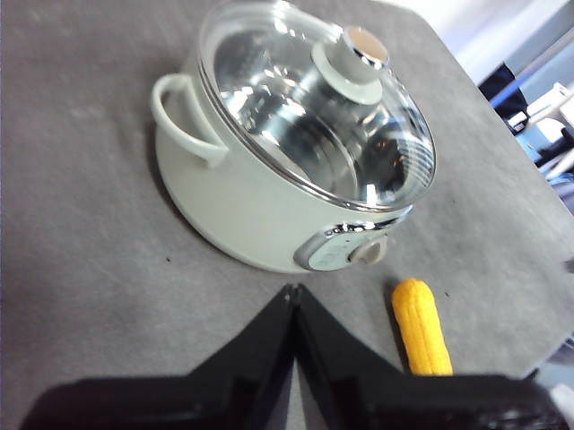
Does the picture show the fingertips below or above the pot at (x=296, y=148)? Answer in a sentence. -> The fingertips appear below the pot at (x=296, y=148) in the picture.
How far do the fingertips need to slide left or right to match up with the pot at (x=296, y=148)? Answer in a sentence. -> It comes to 0.3 cm right.
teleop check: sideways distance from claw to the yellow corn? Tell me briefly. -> Roughly 12.7 cm right.
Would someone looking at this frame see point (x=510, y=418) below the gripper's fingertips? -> Yes.
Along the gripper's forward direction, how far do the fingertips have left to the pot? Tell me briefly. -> 36.2 cm in the pointing direction.
